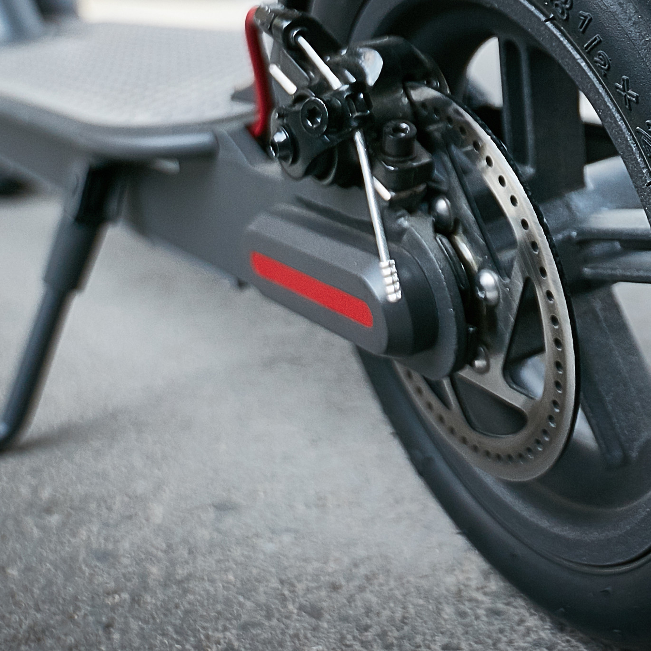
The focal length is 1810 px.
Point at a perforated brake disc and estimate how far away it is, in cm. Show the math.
Pixel: (508, 315)
Edges: (470, 114), (524, 478)
Span in the image = √((524 − 470)² + (478 − 114)²) = 368 px
Actual span ≈ 11.3 cm
Distance from the camera = focal length × actual span / span in the image = 1810 × 11.3 / 368 = 55.6 cm
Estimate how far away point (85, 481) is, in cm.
68.8
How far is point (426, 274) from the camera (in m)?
0.550
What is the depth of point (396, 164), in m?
0.553
